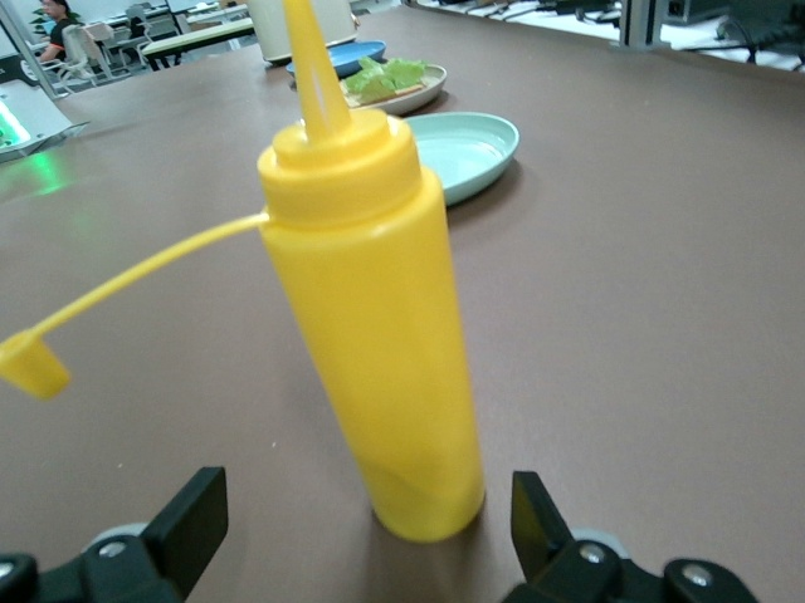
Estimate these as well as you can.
[request] in gripper-cam coordinates, is the yellow mustard bottle at [354, 233] an up move or a down move?
(1) up
(2) down
[reply] (1)
